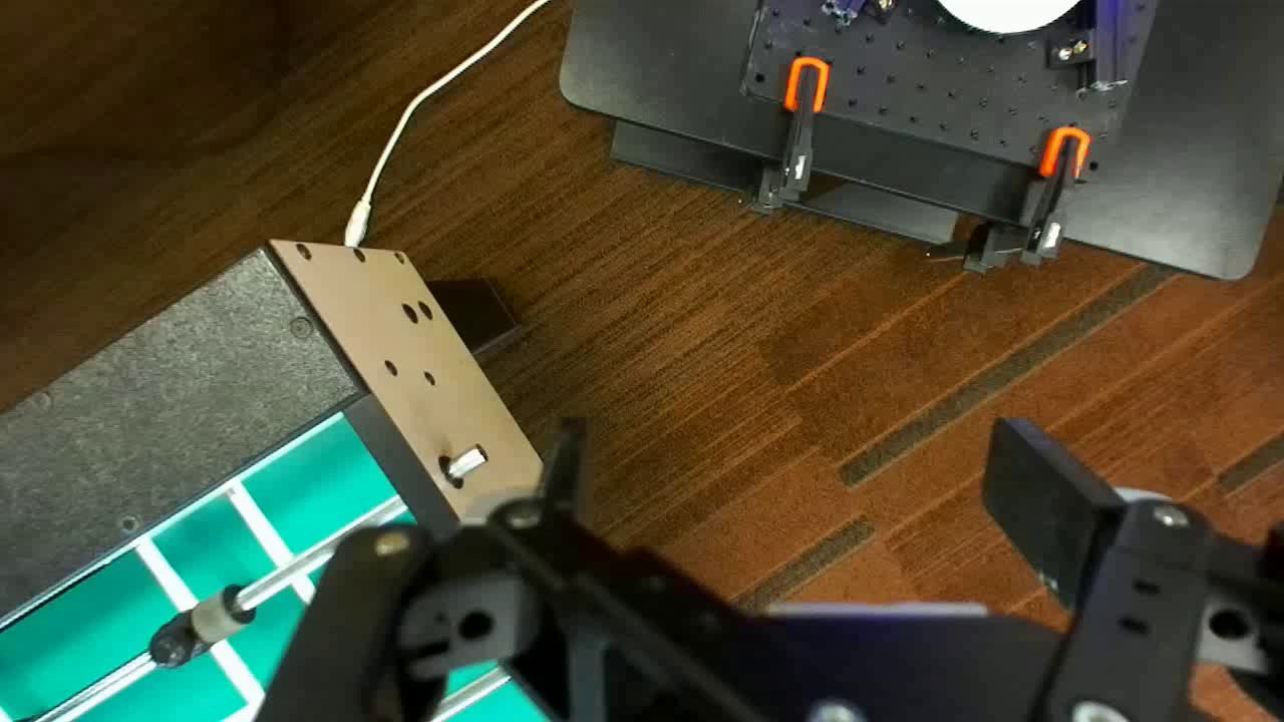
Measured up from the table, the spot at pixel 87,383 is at 5 inches.
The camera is 24 inches above the table.
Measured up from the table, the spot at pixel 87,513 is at 5 inches.
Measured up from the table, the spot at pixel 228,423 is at 5 inches.
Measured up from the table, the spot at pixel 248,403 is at 5 inches.
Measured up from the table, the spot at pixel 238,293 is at 5 inches.
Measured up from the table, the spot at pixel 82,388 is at 5 inches.
